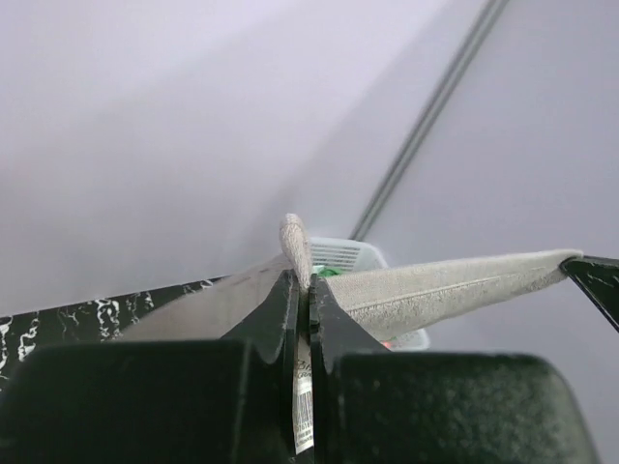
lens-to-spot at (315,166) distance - 816 millimeters.
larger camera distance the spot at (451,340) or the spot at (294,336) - The spot at (451,340).
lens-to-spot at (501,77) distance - 746 millimeters.
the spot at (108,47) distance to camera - 462 millimeters.
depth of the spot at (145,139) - 569 millimeters.
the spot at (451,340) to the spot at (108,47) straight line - 884 millimeters.
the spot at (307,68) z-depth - 632 millimeters.
